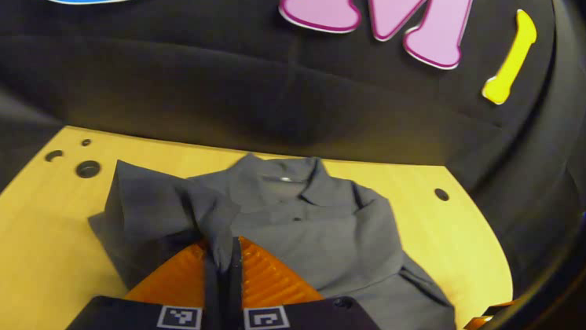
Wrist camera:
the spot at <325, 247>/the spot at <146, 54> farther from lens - The spot at <325, 247>
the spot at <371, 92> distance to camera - 41.8 centimeters
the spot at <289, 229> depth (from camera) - 38.7 centimeters
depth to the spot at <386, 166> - 64.2 centimeters
